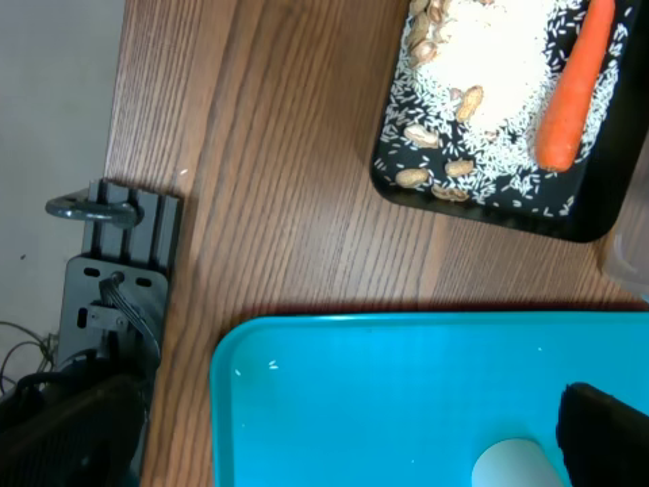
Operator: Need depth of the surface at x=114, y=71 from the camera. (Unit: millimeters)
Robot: 1046 mm.
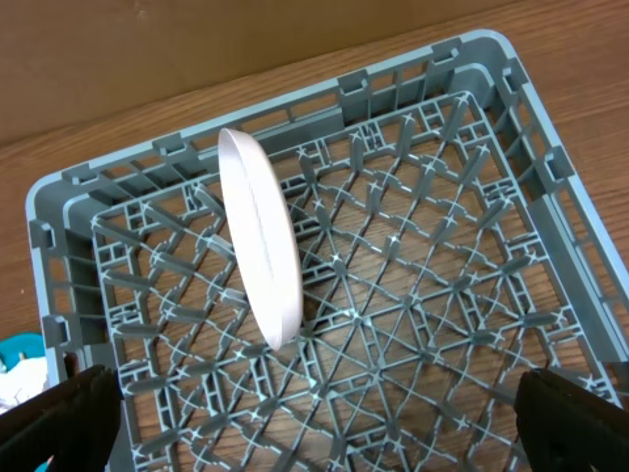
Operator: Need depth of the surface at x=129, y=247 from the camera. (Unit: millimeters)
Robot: 482 mm.
